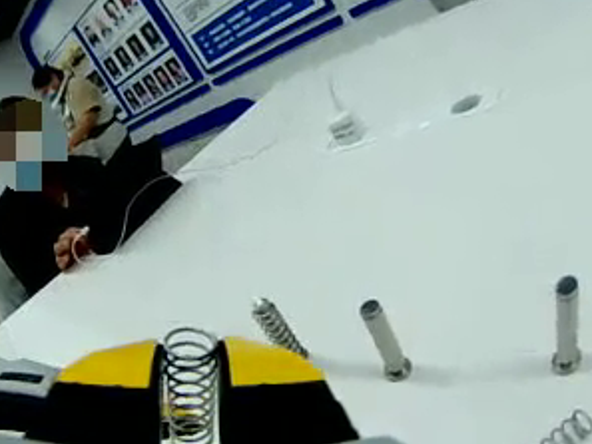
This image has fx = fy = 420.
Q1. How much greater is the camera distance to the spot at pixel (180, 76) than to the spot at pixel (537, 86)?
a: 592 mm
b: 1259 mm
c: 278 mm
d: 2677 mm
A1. d

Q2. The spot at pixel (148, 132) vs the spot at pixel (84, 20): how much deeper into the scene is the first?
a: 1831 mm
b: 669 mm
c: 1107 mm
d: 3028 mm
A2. b

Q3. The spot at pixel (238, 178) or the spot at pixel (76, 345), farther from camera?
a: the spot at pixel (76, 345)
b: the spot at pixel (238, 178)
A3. b

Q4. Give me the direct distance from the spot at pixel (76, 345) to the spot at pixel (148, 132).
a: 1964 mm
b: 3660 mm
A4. b

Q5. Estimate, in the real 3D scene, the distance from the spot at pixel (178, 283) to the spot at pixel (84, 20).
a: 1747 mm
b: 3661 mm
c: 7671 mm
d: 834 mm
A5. b

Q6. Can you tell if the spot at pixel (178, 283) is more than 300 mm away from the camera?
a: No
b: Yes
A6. b

